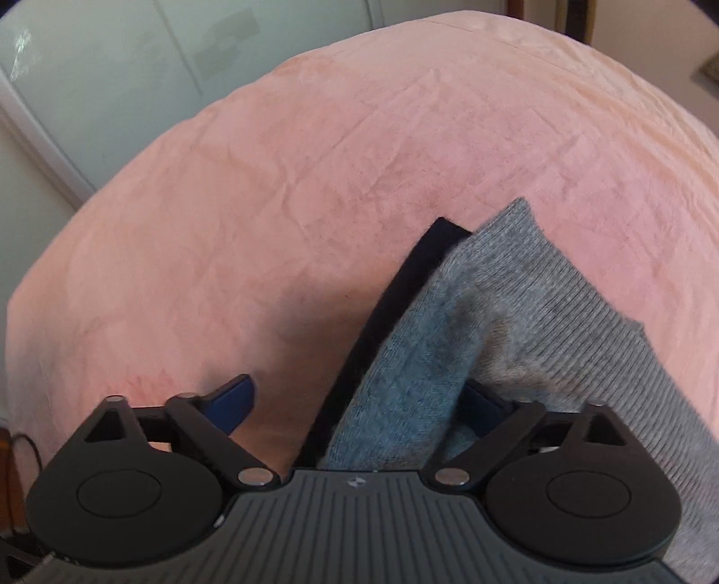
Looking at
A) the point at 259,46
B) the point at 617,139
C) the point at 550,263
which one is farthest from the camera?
the point at 259,46

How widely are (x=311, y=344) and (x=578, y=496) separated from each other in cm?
16.1

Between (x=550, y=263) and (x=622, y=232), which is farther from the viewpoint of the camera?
(x=622, y=232)

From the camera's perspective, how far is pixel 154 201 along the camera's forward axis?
283mm

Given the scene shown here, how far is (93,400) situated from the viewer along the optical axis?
0.199 m

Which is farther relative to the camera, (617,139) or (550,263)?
(617,139)

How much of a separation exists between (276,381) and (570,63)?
0.514 m

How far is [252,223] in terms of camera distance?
0.240 metres

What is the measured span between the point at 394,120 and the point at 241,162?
145 millimetres

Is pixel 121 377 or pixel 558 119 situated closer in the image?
pixel 121 377

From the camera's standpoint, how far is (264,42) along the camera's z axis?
20.01 inches

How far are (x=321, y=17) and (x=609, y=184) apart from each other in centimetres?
68.1

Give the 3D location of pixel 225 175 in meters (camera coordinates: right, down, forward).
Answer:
(-0.121, -0.116, 0.273)

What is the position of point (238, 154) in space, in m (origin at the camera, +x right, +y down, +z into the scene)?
(-0.114, -0.143, 0.285)

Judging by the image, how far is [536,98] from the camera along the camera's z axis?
26.3cm

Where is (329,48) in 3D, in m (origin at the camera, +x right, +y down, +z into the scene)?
(-0.040, -0.355, 0.367)

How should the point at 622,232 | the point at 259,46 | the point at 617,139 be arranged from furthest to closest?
the point at 259,46, the point at 617,139, the point at 622,232

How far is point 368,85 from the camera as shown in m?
0.302

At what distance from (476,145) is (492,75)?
14.6 centimetres

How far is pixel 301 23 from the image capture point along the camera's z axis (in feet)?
1.701

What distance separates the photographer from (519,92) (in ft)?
0.882

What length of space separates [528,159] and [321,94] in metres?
0.222

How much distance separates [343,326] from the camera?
7.56 inches
